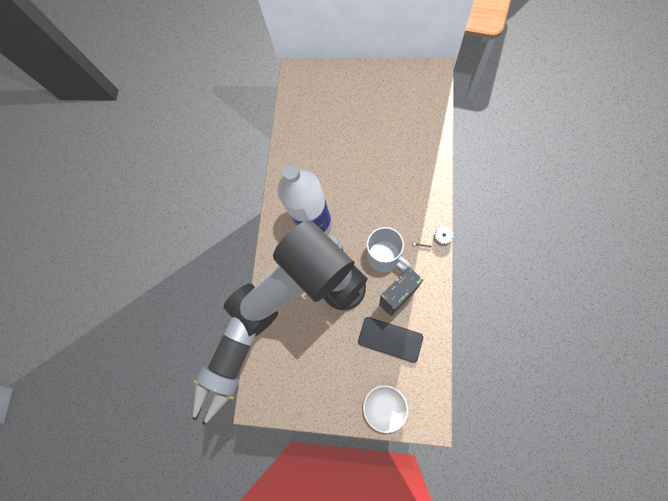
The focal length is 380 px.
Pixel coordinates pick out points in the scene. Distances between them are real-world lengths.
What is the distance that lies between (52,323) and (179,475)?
0.977m

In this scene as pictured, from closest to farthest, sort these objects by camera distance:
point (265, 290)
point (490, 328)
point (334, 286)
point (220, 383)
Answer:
point (334, 286) < point (265, 290) < point (220, 383) < point (490, 328)

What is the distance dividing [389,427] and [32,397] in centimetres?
184.4

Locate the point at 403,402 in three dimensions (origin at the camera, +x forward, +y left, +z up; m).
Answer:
(0.849, -0.155, -0.340)

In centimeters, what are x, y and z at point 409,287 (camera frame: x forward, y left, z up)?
(75.7, -15.0, -7.4)

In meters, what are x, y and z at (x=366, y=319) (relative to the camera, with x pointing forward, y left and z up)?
(0.914, -0.077, -0.165)

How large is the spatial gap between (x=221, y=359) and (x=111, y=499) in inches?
55.24

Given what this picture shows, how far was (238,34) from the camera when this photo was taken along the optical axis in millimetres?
2203

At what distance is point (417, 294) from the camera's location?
3.032 ft

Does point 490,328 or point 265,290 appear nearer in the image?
point 265,290

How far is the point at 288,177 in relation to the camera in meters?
0.692

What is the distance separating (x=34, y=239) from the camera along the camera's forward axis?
78.94 inches

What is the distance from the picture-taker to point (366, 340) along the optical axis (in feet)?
2.958

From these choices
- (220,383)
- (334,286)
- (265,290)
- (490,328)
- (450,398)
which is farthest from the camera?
(490,328)

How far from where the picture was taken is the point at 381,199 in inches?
39.09

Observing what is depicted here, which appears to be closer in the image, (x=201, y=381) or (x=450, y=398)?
(x=201, y=381)

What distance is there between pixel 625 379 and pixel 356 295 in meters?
1.394

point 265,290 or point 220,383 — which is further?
point 220,383

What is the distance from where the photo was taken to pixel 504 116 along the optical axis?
1.911m

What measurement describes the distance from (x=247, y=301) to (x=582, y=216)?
5.449 ft

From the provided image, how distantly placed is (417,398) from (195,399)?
1.601 feet

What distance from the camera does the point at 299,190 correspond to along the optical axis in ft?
2.383

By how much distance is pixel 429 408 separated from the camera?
0.859 m
